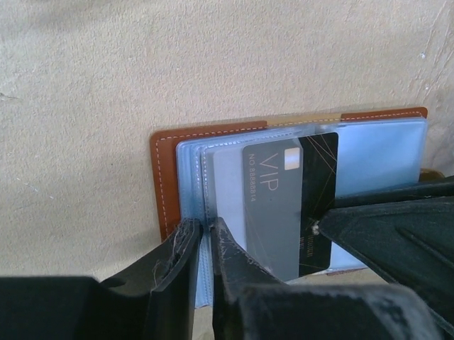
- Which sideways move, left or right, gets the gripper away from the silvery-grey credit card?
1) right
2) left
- 2)
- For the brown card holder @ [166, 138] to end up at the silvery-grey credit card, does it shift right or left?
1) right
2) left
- 1)
